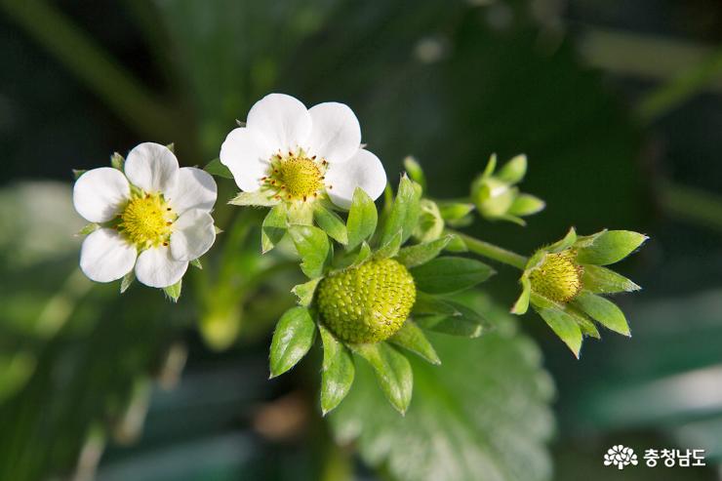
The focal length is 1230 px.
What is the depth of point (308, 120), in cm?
20.5
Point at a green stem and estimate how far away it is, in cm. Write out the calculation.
Pixel: (492, 251)
Edge pixels: (447, 231), (526, 264)
Apparent span = √((526 - 447)² + (264 - 231)²) = 86 px
Real span ≈ 1.5 cm
Depth = focal length · real span / apparent span = 1230 · 1.5 / 86 = 21.5 cm
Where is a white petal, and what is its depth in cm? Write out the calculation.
Pixel: (280, 121)
Edge pixels: (252, 106), (307, 136)
Apparent span = √((307 - 252)² + (136 - 106)²) = 63 px
Real span ≈ 1.0 cm
Depth = focal length · real span / apparent span = 1230 · 1.0 / 63 = 19.5 cm
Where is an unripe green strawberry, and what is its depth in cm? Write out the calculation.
Pixel: (367, 300)
Edge pixels: (321, 317), (414, 285)
Apparent span = √((414 - 321)² + (317 - 285)²) = 98 px
Real span ≈ 1.6 cm
Depth = focal length · real span / apparent span = 1230 · 1.6 / 98 = 20.1 cm
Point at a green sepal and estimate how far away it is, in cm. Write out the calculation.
Pixel: (335, 371)
Edge pixels: (330, 331), (335, 407)
Apparent span = √((335 - 330)² + (407 - 331)²) = 76 px
Real span ≈ 1.2 cm
Depth = focal length · real span / apparent span = 1230 · 1.2 / 76 = 19.4 cm
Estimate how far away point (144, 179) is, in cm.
20.4
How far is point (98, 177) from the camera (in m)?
0.202
